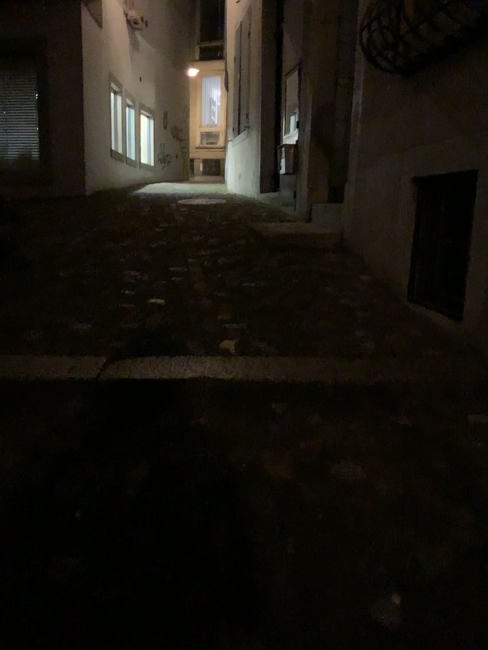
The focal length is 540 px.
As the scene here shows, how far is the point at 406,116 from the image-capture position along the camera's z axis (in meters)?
3.22

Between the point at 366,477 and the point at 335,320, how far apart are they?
50.1 inches

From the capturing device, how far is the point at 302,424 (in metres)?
2.05

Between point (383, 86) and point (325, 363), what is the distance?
217cm

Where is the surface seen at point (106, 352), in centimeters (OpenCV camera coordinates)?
(-60, 16, 239)

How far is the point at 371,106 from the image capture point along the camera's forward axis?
3.75m

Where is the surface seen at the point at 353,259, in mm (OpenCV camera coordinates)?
(855, -457, 4172)

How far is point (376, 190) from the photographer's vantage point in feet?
12.2

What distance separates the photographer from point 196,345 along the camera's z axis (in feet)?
8.28

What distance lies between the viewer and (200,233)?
4.85 meters

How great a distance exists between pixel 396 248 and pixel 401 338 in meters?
0.88

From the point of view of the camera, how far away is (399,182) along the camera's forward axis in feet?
11.0

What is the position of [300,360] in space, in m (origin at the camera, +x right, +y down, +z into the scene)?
(0.25, 0.19, 2.36)

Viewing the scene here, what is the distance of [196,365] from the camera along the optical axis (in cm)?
226

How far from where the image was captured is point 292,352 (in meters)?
2.49
